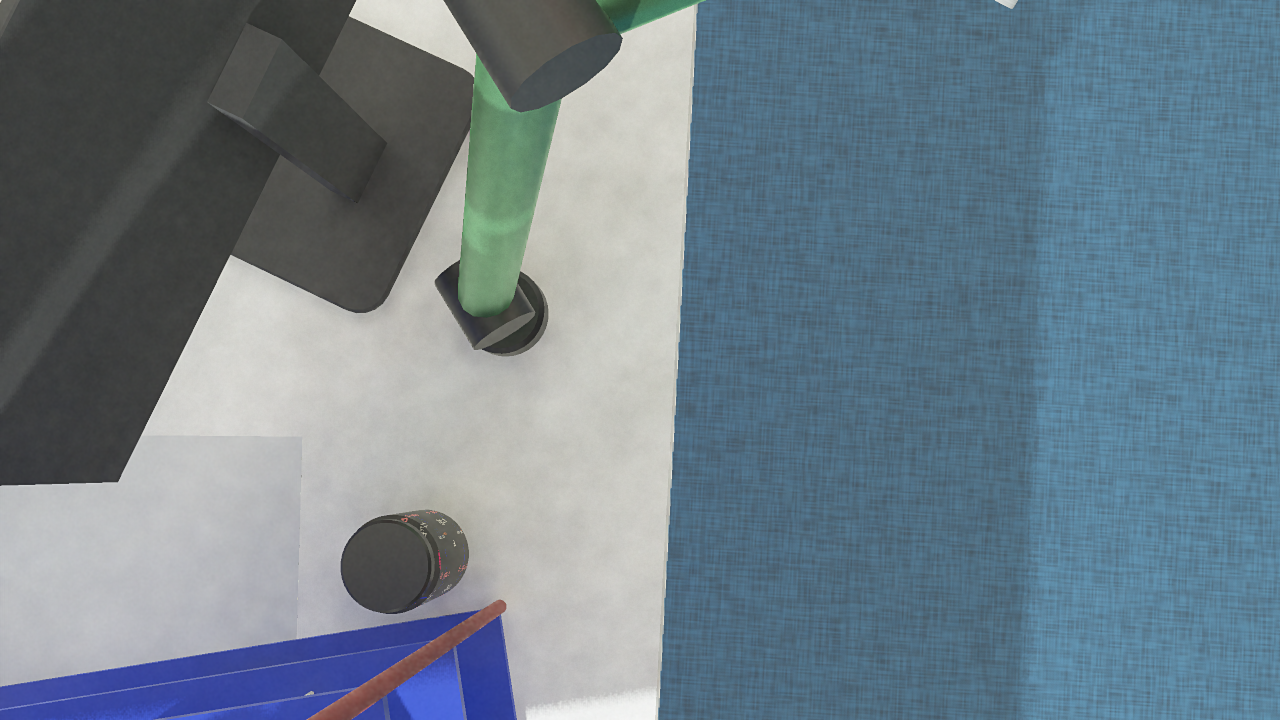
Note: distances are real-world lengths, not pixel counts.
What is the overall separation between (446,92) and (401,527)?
0.370 m

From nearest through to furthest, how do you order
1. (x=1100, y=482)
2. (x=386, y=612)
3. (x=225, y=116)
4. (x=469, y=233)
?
1. (x=469, y=233)
2. (x=225, y=116)
3. (x=386, y=612)
4. (x=1100, y=482)

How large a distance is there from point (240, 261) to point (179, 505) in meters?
0.205

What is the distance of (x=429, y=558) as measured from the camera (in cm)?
94.5

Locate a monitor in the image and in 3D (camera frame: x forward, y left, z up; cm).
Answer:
(175, 186), at (84.4, 29.2, 10.9)

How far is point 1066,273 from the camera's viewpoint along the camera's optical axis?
5.862 feet

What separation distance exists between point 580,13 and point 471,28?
0.045m

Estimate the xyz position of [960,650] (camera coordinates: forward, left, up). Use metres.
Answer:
(1.756, -0.419, -0.379)

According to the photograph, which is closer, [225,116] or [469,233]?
[469,233]

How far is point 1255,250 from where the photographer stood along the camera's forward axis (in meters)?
1.776

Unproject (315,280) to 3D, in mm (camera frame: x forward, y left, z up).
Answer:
(1094, 264, 65)

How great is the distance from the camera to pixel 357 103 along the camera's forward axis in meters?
1.104

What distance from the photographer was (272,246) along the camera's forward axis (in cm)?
109.8

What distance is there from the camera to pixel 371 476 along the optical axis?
1.089 meters

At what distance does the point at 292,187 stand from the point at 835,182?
903 millimetres

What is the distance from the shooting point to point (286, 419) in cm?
109.7

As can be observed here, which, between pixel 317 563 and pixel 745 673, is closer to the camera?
pixel 317 563

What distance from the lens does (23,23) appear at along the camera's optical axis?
0.629 metres
